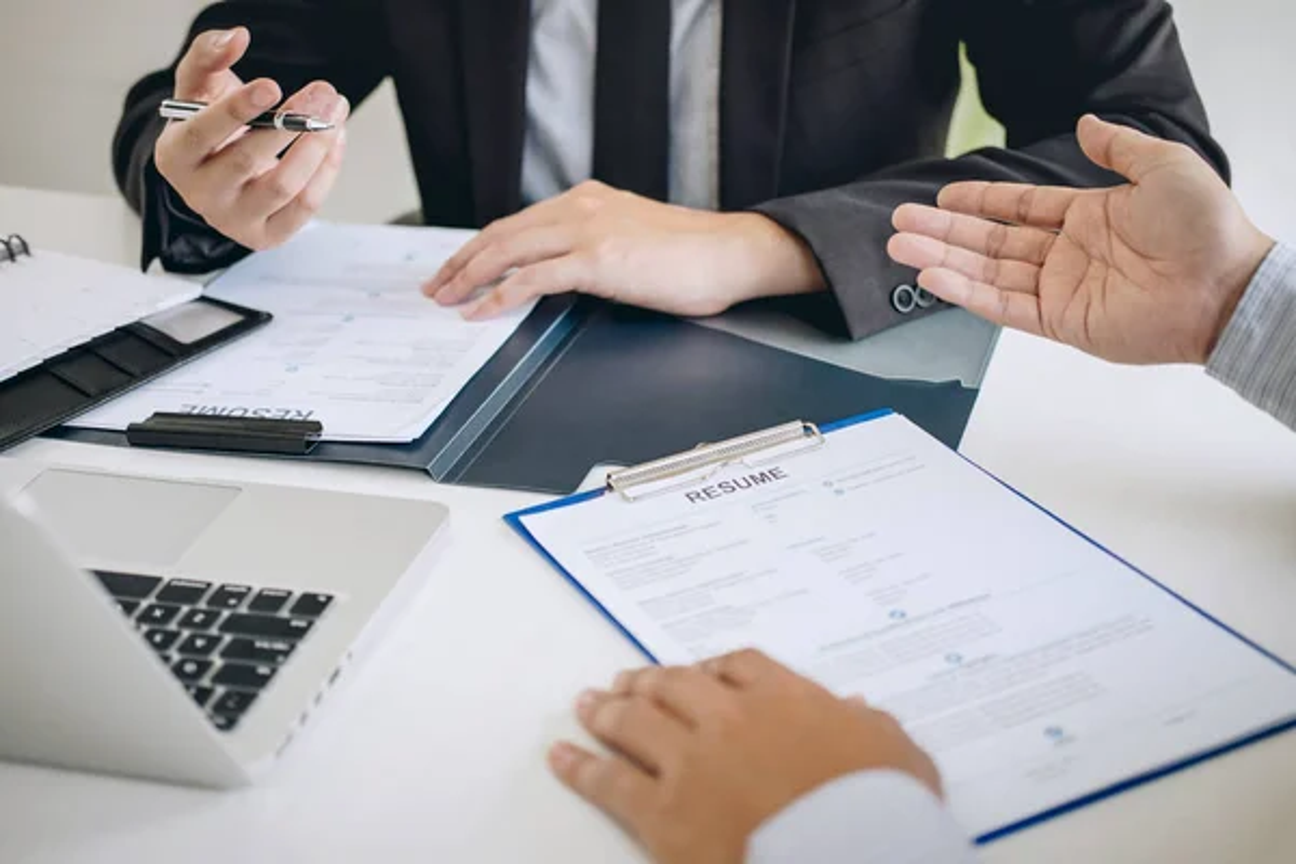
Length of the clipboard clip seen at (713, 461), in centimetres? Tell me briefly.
10.4 centimetres.
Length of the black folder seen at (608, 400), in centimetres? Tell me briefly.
46.5 centimetres.
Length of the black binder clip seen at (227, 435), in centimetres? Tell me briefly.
9.5 centimetres.
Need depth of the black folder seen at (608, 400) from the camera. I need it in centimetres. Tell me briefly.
95.8 centimetres or so.
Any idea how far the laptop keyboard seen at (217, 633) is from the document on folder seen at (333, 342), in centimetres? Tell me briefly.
approx 28.4 centimetres
